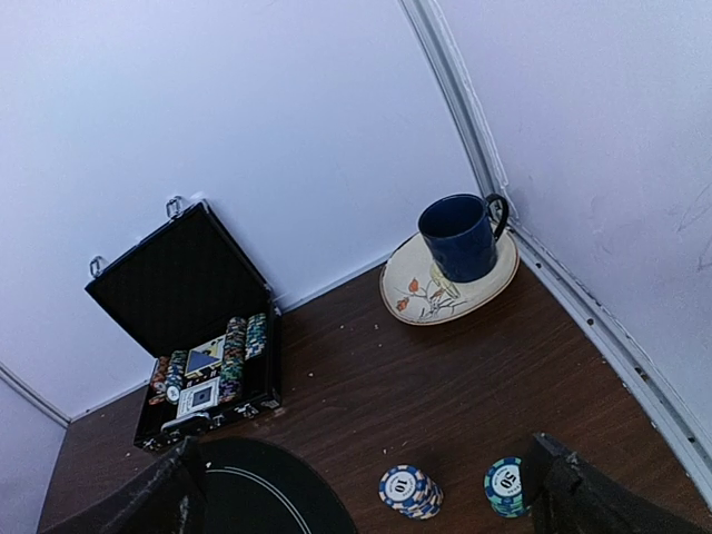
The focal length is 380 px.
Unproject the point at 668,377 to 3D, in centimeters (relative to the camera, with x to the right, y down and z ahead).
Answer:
(32.2, 11.9, 29.4)

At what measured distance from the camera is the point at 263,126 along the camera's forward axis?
50.5 cm

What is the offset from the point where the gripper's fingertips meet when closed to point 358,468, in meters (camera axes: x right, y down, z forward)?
(-0.005, 0.166, 0.274)

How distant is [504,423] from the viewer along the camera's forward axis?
333 mm

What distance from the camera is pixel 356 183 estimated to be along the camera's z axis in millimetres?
572

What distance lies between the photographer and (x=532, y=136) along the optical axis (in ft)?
1.263

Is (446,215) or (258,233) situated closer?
(446,215)

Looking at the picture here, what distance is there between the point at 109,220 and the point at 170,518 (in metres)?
0.613

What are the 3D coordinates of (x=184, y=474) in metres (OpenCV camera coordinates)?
(-0.045, 0.054, 0.079)

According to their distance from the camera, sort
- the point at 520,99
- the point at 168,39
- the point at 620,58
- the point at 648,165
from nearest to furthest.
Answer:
the point at 620,58 → the point at 648,165 → the point at 520,99 → the point at 168,39

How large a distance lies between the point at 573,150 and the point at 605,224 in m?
0.081

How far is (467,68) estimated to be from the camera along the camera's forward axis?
44.1cm

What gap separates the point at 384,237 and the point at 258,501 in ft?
1.448

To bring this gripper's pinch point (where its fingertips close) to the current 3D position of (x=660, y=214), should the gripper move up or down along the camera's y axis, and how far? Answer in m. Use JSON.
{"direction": "up", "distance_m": 0.094}

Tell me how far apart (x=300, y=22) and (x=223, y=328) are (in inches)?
20.23

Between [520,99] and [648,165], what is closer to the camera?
[648,165]

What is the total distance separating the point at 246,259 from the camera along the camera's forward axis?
1.980 feet

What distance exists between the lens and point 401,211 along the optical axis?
23.95 inches

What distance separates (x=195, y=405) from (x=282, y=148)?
415 millimetres

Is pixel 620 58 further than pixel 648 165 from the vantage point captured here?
No

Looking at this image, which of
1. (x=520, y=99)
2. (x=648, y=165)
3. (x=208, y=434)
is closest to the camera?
(x=648, y=165)

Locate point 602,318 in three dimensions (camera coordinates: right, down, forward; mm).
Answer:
(294, 66, 394)

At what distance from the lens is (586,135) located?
278 mm

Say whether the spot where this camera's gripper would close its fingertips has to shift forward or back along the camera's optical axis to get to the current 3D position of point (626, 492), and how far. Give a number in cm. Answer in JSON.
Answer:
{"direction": "back", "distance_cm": 3.7}

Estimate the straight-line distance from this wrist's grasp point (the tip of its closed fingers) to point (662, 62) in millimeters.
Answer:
254

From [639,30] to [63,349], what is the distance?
103.4cm

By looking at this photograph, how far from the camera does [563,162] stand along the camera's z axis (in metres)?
0.349
